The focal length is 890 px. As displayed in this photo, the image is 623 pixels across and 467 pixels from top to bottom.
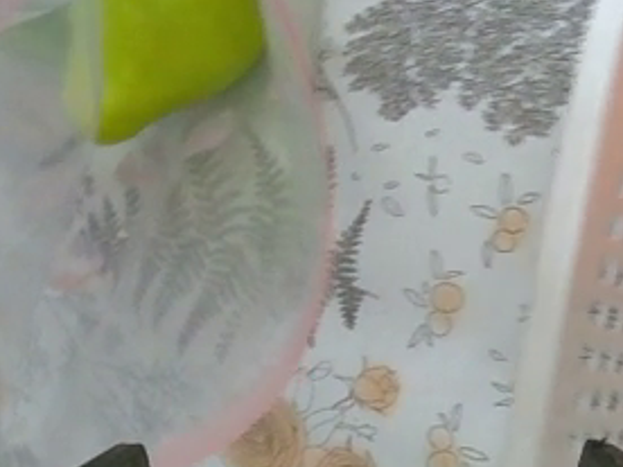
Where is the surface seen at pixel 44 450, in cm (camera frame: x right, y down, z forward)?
(-12.7, 10.3, 42.1)

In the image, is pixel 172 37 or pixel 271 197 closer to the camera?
pixel 172 37

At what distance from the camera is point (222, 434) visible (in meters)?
0.367

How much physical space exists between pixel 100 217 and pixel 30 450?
0.118 meters

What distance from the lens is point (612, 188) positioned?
22.0cm

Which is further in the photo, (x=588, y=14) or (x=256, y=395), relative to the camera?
(x=256, y=395)

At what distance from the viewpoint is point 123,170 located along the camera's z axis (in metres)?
0.412

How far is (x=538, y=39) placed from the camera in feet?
1.030

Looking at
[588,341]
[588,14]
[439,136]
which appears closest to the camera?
[588,341]

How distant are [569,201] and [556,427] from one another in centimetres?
5.6

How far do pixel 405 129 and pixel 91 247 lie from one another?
6.44 inches

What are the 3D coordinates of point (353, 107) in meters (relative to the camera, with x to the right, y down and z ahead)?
(0.017, -0.048, 0.351)

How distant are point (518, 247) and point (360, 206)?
0.066 m

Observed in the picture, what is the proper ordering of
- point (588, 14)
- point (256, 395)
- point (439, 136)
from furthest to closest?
point (256, 395)
point (439, 136)
point (588, 14)

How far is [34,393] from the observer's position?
42.8cm

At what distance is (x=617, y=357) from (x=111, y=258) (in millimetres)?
245

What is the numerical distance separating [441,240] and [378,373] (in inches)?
2.18

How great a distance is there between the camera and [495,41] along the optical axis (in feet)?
1.059

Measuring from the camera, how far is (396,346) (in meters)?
0.329

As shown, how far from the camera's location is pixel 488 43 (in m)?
0.324

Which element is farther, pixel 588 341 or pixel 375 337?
pixel 375 337

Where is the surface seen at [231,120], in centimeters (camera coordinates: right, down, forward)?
(-3.3, -4.6, 38.2)

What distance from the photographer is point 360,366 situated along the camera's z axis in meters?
0.336
